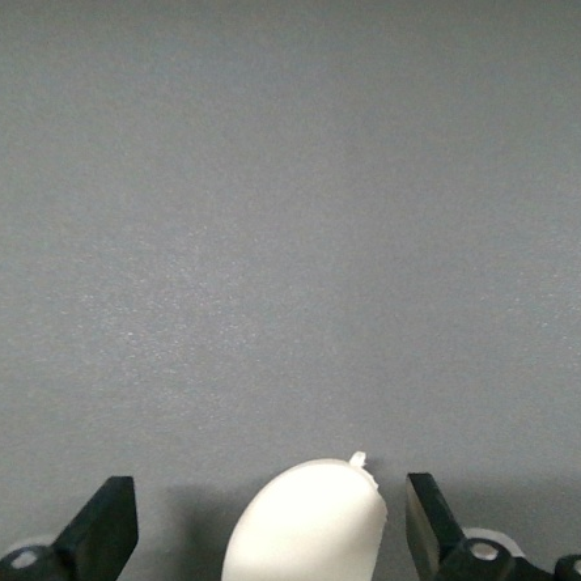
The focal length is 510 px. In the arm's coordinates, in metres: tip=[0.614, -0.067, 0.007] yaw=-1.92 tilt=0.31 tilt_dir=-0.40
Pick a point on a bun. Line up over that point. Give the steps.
Bun: pixel (304, 546)
Spot straight below the gripper: (273, 511)
Error right in the picture ≈ 0.010 m
Error up in the picture ≈ -0.007 m
Picture right, in the arm's axes = (cos(yaw), sin(yaw)) = (cos(-1.92), sin(-1.92)) = (-0.342, -0.940)
Picture up, in the arm's axes = (-sin(yaw), cos(yaw)) = (0.940, -0.342)
Move = error right × picture right + error up × picture up = 0.010 × (-0.342, -0.940) + (-0.007) × (0.940, -0.342) = (-0.010, -0.007) m
Goal = tip + move = (0.614, -0.067) + (-0.010, -0.007) = (0.604, -0.074) m
Distance to move = √((-0.010)² + (-0.007)²) = 0.012 m
Lined up to begin with (within 0.02 m)? 0.012 < 0.02, so yes
